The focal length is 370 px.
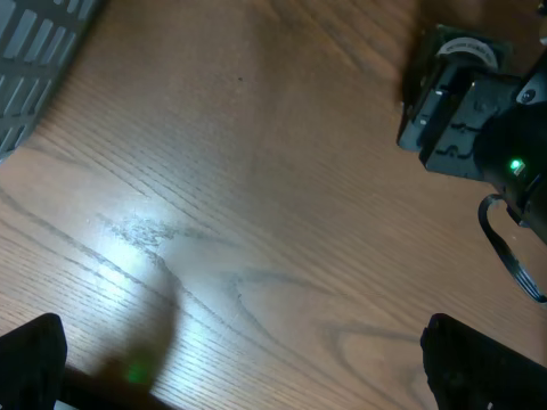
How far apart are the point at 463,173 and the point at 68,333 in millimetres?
362

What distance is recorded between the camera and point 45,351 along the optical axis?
0.084 meters

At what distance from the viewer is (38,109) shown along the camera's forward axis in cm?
25.3

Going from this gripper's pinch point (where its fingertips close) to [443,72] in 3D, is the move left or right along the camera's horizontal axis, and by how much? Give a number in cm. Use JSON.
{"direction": "right", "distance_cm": 11.6}

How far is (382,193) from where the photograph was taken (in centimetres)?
34.2

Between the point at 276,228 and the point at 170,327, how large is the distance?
14.1 centimetres

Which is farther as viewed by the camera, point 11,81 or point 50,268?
point 50,268

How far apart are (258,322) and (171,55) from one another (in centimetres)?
25.3

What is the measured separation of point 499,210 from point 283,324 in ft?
0.748

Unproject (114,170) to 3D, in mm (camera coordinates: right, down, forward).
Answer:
(-138, -30, 309)

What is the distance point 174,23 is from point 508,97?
0.240 meters

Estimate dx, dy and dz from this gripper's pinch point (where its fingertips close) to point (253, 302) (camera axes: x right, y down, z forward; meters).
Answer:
(-0.010, 0.059, 0.257)

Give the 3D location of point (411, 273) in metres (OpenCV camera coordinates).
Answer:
(0.131, 0.066, 0.364)

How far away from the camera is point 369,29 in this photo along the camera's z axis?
1.015ft

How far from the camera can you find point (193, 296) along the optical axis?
13.52 inches

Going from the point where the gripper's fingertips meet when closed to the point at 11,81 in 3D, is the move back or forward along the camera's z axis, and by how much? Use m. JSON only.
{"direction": "forward", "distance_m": 0.098}

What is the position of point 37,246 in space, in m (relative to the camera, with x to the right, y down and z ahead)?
(-0.214, 0.038, 0.315)

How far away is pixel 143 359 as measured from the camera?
352 mm

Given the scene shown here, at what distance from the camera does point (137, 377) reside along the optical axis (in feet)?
1.170

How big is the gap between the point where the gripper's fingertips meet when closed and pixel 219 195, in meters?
0.237

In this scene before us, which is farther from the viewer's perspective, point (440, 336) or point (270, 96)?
point (270, 96)

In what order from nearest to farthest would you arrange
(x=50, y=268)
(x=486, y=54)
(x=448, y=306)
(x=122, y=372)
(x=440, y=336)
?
(x=440, y=336) → (x=486, y=54) → (x=50, y=268) → (x=122, y=372) → (x=448, y=306)

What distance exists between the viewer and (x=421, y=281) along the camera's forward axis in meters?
0.367

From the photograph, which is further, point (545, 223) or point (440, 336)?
point (545, 223)

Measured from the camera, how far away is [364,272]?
14.09 inches

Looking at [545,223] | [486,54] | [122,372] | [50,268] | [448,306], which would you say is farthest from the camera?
[448,306]

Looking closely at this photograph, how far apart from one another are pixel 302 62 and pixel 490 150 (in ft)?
0.512
